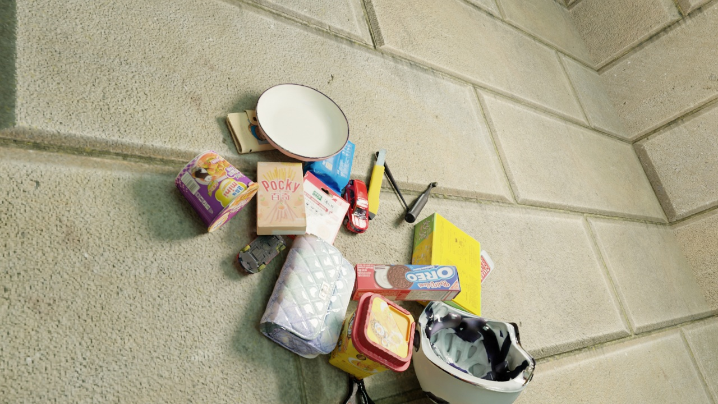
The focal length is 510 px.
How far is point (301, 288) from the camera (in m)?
0.850
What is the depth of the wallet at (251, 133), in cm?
100.3
